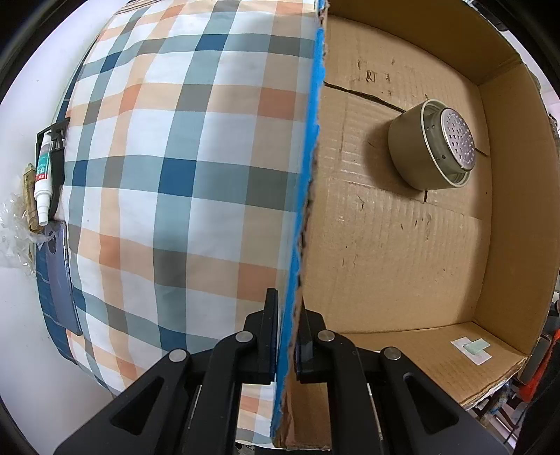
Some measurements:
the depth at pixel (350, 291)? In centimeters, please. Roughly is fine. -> 16cm
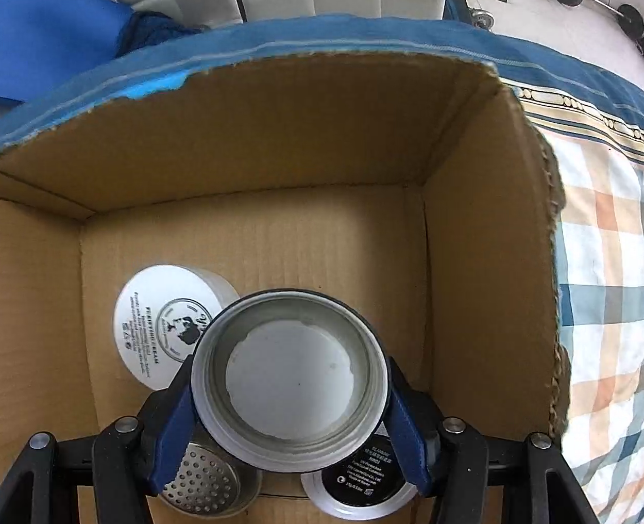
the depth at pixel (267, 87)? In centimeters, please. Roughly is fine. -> 9cm
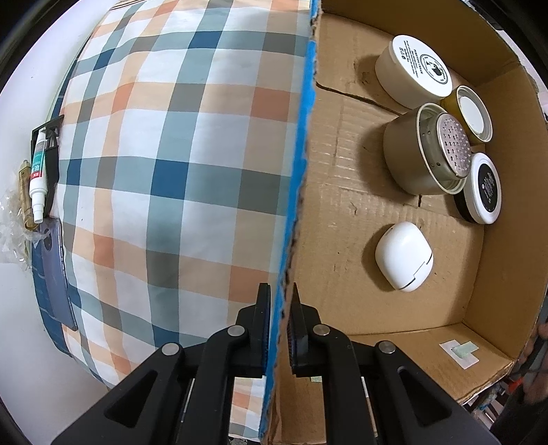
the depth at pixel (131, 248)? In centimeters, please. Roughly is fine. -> 16cm
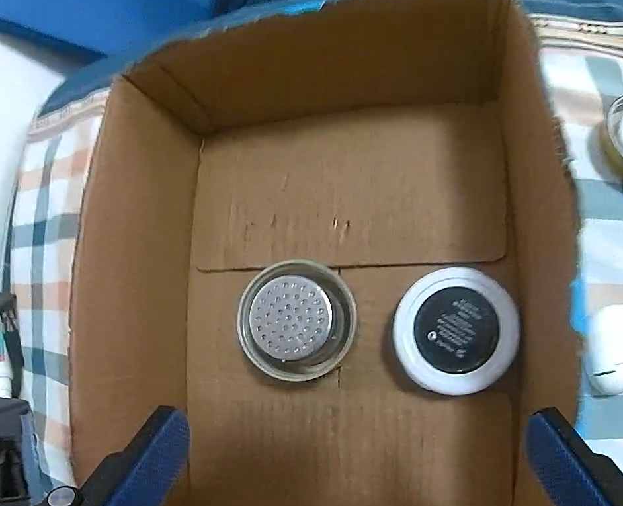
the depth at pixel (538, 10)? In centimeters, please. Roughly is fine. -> 26cm
